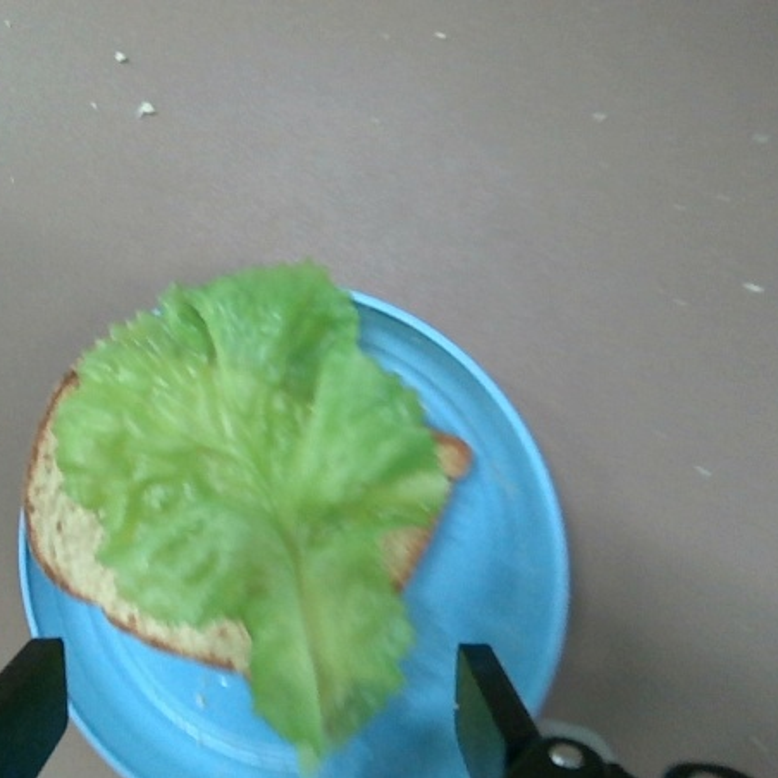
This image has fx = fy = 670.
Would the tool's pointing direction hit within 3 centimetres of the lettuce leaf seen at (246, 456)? No.
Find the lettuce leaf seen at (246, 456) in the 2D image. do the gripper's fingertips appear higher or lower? Lower.
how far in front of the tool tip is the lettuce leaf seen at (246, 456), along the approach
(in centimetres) 5.0 centimetres.
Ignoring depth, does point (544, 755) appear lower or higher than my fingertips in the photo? Lower.
